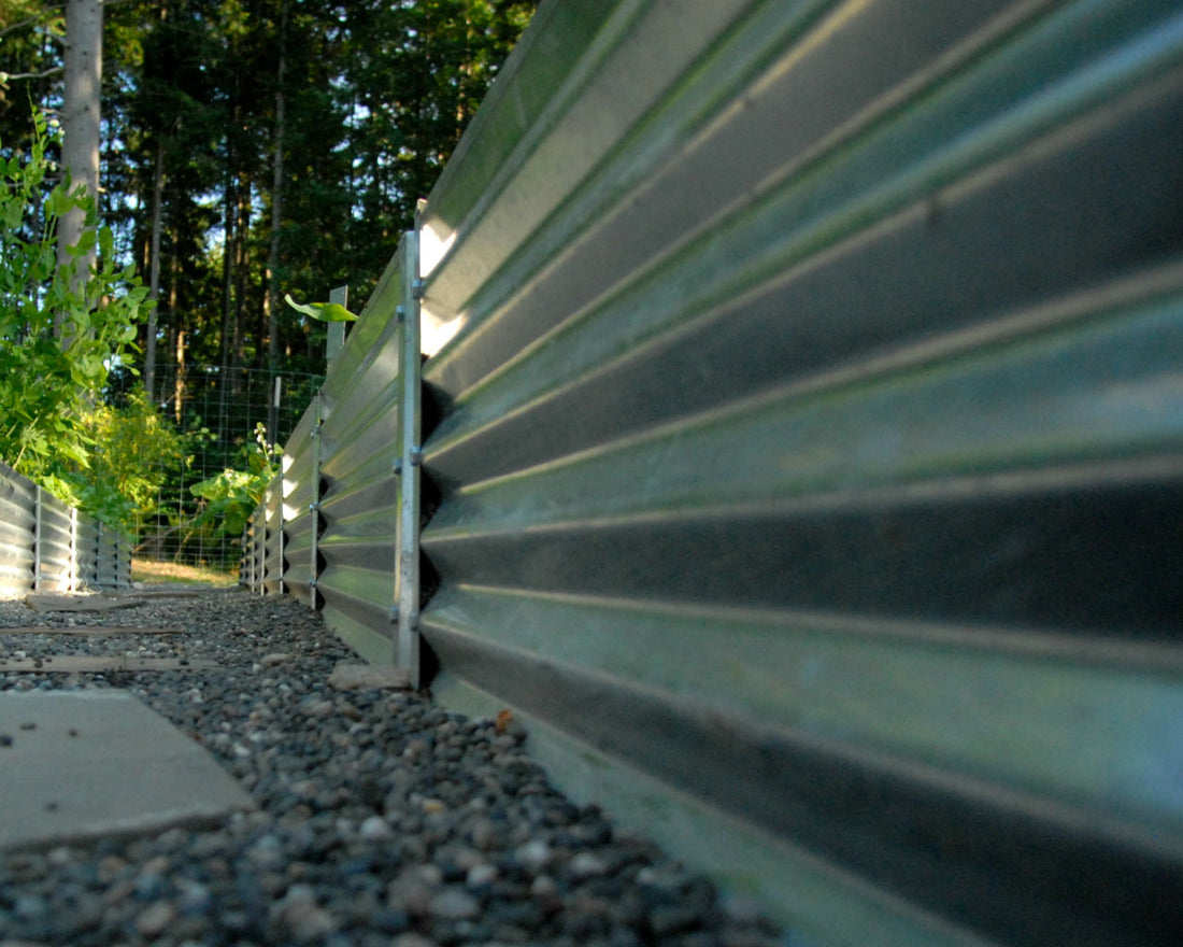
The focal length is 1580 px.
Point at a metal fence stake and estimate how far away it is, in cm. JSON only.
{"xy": [410, 462], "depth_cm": 146.0}
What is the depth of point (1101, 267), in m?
1.047
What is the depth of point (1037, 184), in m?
1.056
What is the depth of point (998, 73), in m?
1.068
